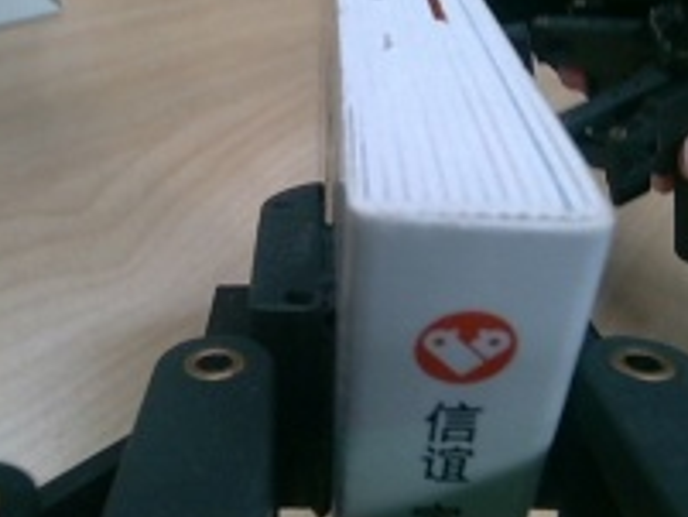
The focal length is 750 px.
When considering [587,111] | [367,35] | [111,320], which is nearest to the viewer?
[367,35]

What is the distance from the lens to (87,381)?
220 mm

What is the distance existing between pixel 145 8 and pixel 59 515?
0.316 m

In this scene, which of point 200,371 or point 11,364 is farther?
point 11,364

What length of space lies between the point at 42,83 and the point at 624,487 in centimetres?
27.4

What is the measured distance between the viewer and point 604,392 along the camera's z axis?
2.79 inches

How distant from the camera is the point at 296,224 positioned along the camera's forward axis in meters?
0.096

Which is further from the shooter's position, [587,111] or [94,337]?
[587,111]

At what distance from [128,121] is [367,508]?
24.7 cm

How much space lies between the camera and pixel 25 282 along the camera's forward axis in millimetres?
229

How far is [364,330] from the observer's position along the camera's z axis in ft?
0.205

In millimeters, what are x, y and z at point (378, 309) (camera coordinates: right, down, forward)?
(3, 4, 61)

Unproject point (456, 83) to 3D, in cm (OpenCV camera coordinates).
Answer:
(1.1, -1.7, 7.3)

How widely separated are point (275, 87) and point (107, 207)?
0.121 metres

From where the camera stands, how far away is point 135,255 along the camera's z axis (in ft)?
0.836

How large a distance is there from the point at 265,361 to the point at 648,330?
12.85 inches

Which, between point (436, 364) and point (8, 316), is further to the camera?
point (8, 316)

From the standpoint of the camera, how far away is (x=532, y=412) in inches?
2.68

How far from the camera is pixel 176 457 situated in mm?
61

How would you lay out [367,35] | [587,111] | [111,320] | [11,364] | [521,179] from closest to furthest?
1. [521,179]
2. [367,35]
3. [11,364]
4. [111,320]
5. [587,111]

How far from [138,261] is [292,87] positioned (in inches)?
5.52

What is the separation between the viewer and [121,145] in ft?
0.926

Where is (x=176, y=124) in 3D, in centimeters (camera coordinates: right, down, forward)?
(-7.0, -5.6, 30.3)
